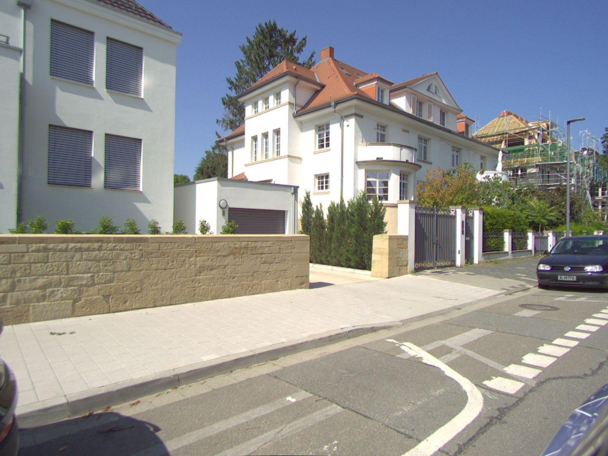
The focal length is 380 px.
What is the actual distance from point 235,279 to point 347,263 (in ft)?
20.0

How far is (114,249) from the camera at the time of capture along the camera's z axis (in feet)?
20.4

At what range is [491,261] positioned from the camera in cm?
1628

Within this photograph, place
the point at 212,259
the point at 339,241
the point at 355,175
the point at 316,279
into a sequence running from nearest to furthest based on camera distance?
the point at 212,259 < the point at 316,279 < the point at 339,241 < the point at 355,175

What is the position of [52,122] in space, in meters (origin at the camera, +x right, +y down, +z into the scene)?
(-7.27, -2.93, 10.50)

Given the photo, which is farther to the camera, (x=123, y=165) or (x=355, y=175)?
(x=355, y=175)

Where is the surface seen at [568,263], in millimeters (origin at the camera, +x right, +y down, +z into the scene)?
(6958, 910, 10334)

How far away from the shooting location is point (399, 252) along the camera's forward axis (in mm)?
11844

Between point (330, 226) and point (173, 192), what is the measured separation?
573 cm

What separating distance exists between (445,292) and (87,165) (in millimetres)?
10843

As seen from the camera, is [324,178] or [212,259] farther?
[324,178]

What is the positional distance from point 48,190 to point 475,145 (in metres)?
30.1

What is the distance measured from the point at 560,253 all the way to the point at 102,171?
547 inches

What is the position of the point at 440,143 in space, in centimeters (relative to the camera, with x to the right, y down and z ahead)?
(977, -584, 2760)

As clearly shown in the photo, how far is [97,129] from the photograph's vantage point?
37.1 feet

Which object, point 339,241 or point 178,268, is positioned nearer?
point 178,268

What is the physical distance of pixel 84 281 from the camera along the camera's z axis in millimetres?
5893

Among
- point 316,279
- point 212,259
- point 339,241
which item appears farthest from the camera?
point 339,241

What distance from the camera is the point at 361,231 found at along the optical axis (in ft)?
42.0

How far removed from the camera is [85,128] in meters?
11.1

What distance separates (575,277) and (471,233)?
5.48 m

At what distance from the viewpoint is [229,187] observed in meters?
12.9

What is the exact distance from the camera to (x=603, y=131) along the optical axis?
2149 inches
